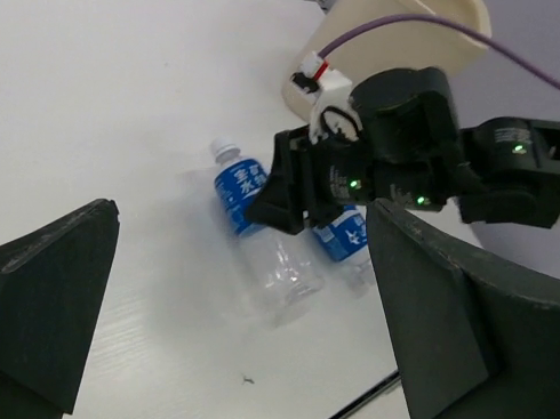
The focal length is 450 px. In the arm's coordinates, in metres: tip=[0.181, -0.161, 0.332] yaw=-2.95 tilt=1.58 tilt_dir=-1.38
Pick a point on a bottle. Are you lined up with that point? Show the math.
Bottle: at (281, 270)
Spot straight below the gripper: (74, 396)
Gap right in the image ≈ 0.205 m
Gap up in the image ≈ 0.157 m
Image right, in the arm's axes = (cos(yaw), sin(yaw)) = (cos(-2.95), sin(-2.95)) = (-0.982, -0.190)
Image up, in the arm's axes = (-sin(yaw), cos(yaw)) = (0.190, -0.982)
Move = gap right × image right + gap up × image up = 0.205 × (-0.982, -0.190) + 0.157 × (0.190, -0.982) = (-0.171, -0.193) m
Goal = tip + move = (0.181, -0.161) + (-0.171, -0.193) = (0.010, -0.354) m
Length of the move = √((-0.171)² + (-0.193)²) = 0.258 m
Lined up (within 0.02 m)? 0.258 ≥ 0.02, so no
